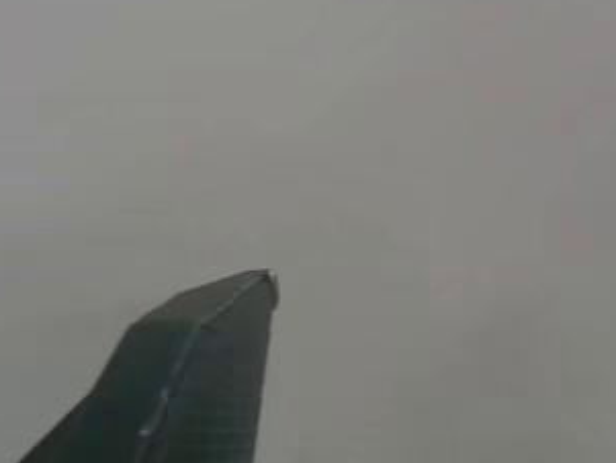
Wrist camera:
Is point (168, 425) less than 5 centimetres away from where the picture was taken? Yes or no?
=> No.
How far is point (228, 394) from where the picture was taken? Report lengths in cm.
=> 8.1 centimetres.
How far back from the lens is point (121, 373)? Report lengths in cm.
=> 6.9 centimetres.
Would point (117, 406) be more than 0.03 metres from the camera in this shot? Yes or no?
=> Yes.
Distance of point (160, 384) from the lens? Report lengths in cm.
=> 6.8 centimetres.
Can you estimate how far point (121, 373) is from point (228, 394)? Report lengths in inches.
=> 0.6 inches.
